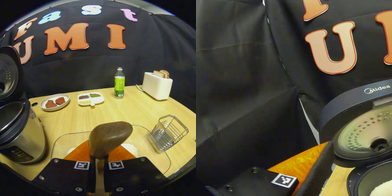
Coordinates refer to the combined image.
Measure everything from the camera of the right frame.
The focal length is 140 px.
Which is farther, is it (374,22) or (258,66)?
(258,66)

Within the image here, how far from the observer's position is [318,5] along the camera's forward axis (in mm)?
719

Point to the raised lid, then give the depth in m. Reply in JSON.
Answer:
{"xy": [375, 121], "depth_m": 0.209}

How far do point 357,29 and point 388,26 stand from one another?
0.565 feet

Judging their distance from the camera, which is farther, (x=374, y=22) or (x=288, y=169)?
(x=374, y=22)

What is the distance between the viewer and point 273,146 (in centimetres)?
82.1

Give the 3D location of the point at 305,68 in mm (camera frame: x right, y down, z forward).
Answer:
(76, -229, 972)

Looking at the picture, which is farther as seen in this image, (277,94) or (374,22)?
(277,94)

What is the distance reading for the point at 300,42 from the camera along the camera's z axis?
3.041ft

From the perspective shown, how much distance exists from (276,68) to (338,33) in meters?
0.502

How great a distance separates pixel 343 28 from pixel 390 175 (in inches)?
31.80

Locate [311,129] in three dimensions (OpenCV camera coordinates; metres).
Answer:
(0.126, 0.293, 1.132)

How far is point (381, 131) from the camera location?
0.225 m

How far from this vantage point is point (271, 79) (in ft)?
3.069

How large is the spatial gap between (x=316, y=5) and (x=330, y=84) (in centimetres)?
60.2

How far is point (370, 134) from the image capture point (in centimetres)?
23.1

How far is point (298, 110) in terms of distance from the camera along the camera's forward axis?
1.071 meters

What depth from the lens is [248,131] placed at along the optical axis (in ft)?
2.354
